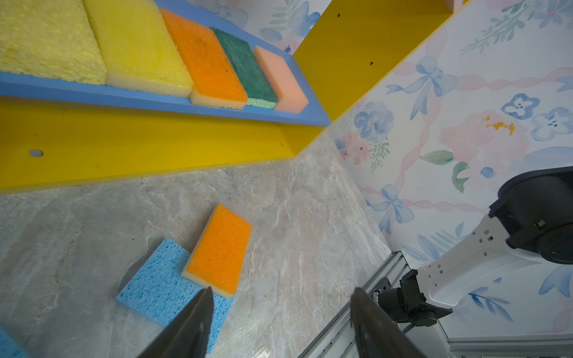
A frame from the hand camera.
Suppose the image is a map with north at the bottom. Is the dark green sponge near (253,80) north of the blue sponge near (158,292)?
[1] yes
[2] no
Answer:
[2] no
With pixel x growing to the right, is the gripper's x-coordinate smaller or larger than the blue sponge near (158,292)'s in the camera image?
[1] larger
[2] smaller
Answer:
[1] larger
